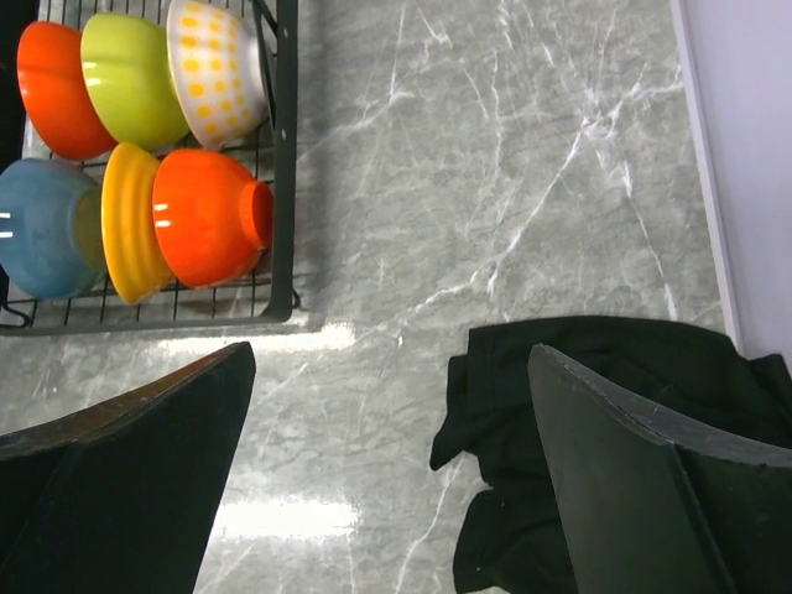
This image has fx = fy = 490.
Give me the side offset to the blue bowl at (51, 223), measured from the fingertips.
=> left 26.2 cm
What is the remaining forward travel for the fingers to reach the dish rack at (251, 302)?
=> 19.3 cm
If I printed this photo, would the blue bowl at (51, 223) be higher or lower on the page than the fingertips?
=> higher
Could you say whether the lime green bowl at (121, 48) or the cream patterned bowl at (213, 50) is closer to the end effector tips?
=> the cream patterned bowl
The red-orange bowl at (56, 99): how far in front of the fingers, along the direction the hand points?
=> 28.0 cm
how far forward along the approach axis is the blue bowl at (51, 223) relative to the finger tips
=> 18.8 cm
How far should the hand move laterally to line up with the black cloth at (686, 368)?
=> right 21.4 cm
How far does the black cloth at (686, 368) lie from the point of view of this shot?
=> 36.0 cm
